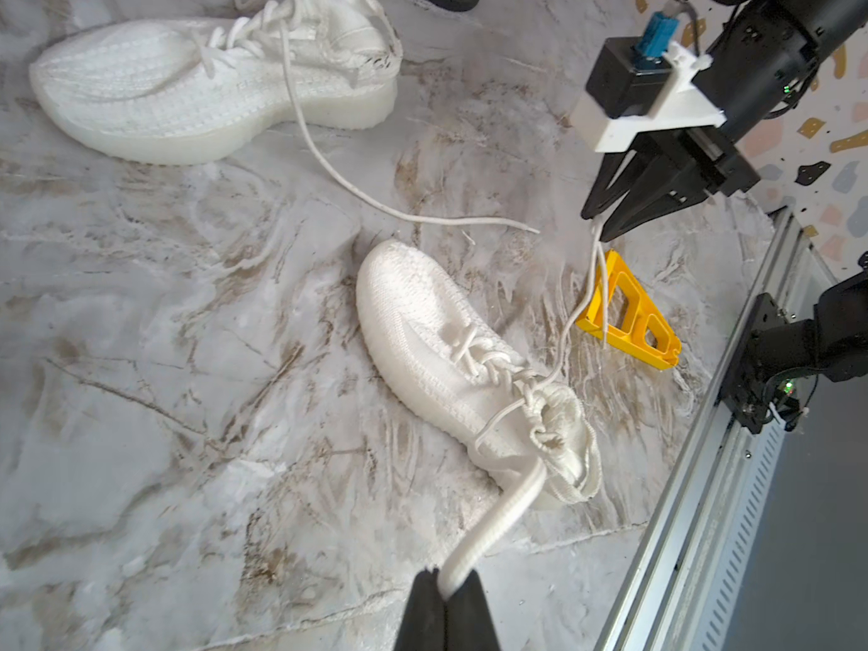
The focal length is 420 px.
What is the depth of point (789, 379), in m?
0.521
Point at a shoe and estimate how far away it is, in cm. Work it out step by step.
Pixel: (162, 91)
Endpoints: (47, 113), (397, 38)
Size in pixels = √((397 − 47)² + (113 − 38)²) = 358 px
Physical size ≈ 22.6 cm
Depth = focal length × physical size / size in pixels = 420 × 22.6 / 358 = 26.5 cm
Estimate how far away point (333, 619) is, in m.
0.271
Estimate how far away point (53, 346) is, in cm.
23.9
